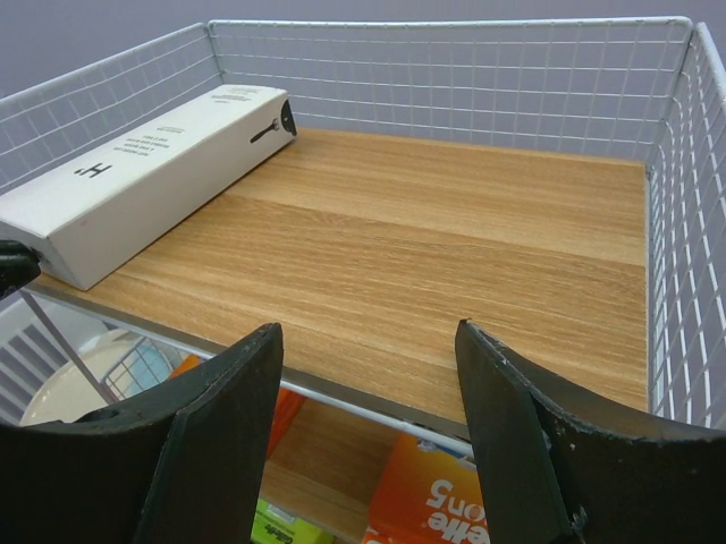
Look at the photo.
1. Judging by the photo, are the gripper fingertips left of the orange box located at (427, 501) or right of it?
Left.
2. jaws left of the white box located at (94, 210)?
Nope.
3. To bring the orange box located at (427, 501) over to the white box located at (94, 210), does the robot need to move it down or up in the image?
Up.
